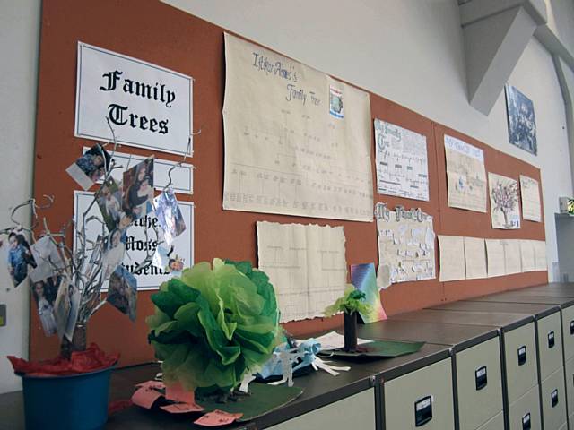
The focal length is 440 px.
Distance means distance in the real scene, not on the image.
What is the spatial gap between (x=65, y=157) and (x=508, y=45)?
9.16ft

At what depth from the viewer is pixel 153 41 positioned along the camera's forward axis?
1135mm

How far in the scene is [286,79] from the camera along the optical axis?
1502mm

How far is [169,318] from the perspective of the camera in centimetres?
71

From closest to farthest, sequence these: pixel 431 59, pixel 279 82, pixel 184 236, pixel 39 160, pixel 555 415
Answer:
pixel 39 160, pixel 184 236, pixel 279 82, pixel 555 415, pixel 431 59

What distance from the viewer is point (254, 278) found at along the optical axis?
2.53 feet

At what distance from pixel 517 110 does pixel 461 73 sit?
3.77 ft

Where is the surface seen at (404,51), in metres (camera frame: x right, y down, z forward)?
(0.58, -0.81, 2.20)

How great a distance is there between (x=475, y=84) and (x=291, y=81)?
5.87ft

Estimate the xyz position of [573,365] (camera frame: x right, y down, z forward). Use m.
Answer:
(1.41, 0.74, 2.18)

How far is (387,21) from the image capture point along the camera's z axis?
6.88 feet

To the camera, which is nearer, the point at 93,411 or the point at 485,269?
the point at 93,411

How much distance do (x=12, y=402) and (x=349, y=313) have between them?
73 cm

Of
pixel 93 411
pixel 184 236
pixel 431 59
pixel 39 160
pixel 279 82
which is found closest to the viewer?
pixel 93 411

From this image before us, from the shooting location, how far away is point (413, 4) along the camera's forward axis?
2314 millimetres

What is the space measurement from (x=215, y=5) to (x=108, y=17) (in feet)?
1.19

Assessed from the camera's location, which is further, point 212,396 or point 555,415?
point 555,415

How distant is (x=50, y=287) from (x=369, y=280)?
4.26 feet

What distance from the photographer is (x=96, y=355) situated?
646 mm

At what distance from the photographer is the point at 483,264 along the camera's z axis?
2.74 metres

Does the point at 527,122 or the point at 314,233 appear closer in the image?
the point at 314,233

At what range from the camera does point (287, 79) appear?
150 centimetres

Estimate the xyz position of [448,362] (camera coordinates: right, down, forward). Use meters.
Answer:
(0.42, 0.39, 1.16)
